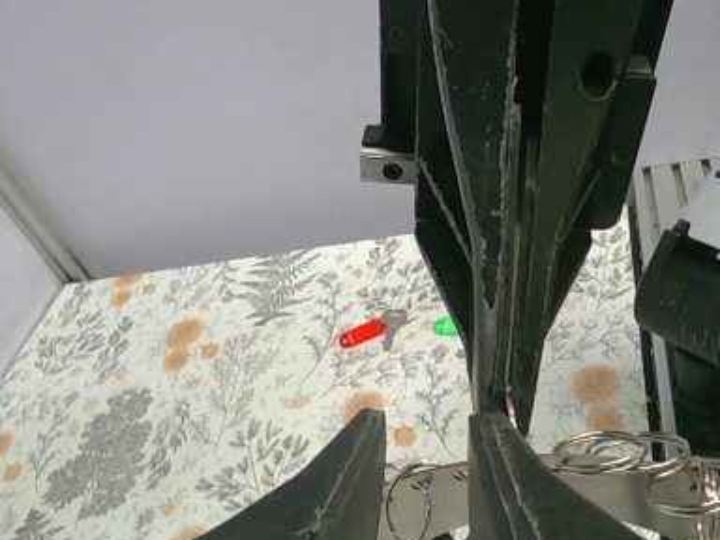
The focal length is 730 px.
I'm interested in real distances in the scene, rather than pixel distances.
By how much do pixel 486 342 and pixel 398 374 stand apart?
505 millimetres

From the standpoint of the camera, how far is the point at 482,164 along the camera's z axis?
6.21 inches

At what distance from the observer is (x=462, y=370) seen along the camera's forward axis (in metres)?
0.636

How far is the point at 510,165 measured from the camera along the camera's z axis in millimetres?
160

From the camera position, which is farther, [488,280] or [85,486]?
[85,486]

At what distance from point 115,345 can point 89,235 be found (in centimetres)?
20.6

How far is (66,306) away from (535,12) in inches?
34.98

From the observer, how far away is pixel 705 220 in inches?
17.35

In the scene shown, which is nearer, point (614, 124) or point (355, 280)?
point (614, 124)

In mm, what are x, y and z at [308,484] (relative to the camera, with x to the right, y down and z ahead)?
(-7, 30, 100)

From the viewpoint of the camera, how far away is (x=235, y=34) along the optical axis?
766 millimetres

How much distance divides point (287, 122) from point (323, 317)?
0.726 feet

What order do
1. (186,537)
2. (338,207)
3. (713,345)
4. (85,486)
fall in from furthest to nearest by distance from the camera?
(338,207) > (85,486) > (186,537) > (713,345)

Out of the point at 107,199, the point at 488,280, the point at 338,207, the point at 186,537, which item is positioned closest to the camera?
the point at 488,280

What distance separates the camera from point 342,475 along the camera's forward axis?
0.102 meters

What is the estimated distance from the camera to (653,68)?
0.606 feet

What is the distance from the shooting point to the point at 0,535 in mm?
674

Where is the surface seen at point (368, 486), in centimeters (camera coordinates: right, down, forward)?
(0.1, 3.5, 11.5)

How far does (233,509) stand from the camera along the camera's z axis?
0.604 m

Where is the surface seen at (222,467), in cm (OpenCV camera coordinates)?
(-12.1, 17.4, 64.4)

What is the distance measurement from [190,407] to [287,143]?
1.018ft

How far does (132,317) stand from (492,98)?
78.0 cm
